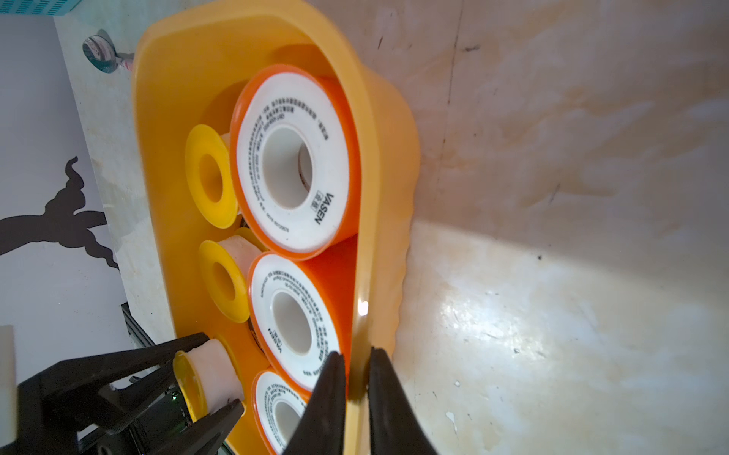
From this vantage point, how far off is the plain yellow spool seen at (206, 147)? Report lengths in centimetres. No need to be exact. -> 15
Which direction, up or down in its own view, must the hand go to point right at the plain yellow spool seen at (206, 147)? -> up
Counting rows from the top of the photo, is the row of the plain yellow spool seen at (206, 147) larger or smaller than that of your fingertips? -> smaller
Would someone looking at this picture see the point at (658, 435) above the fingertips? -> no
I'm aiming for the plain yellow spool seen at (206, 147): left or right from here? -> left
